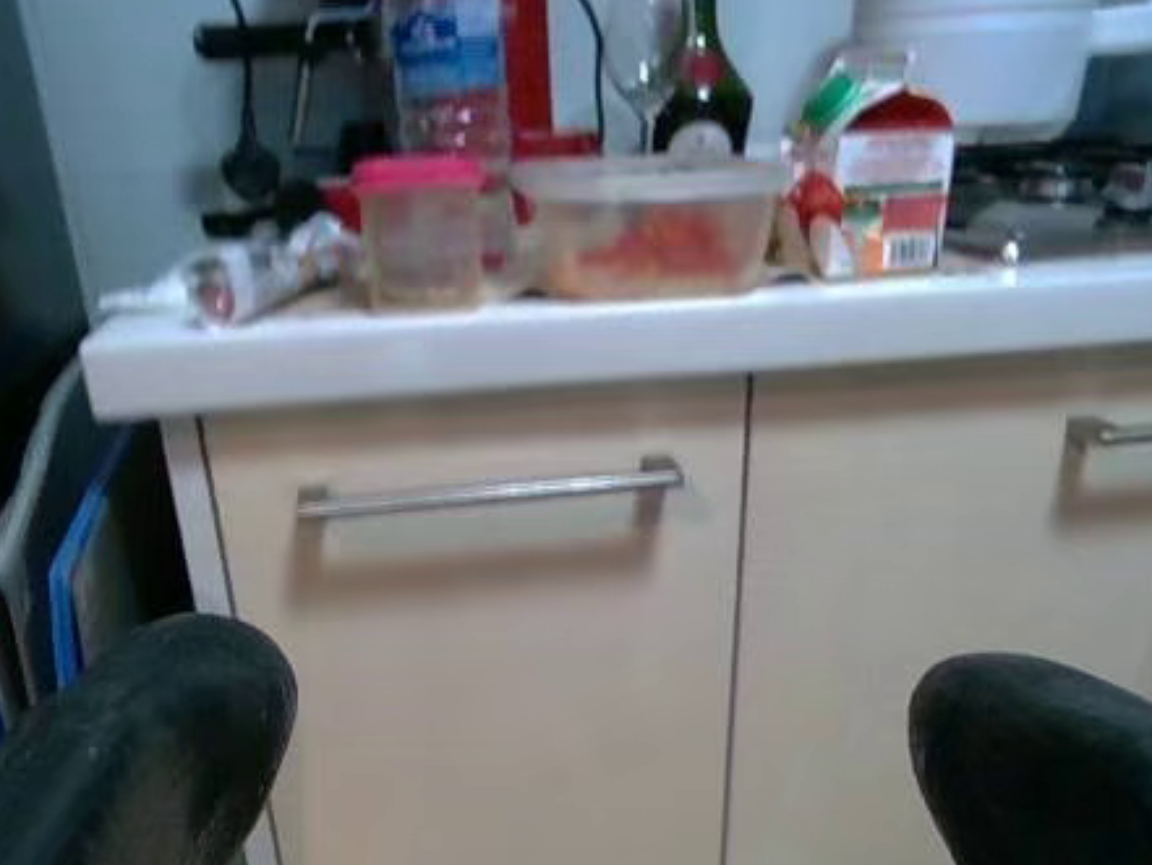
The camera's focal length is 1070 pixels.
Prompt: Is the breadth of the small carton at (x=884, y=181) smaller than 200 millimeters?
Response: yes

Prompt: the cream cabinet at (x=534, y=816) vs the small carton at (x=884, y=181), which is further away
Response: the cream cabinet

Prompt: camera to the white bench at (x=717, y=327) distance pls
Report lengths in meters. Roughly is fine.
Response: about 0.53 meters

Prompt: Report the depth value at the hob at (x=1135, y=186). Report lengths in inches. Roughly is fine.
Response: about 24 inches

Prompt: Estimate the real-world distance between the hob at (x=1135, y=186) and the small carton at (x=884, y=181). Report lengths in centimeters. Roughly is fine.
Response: about 18 centimeters

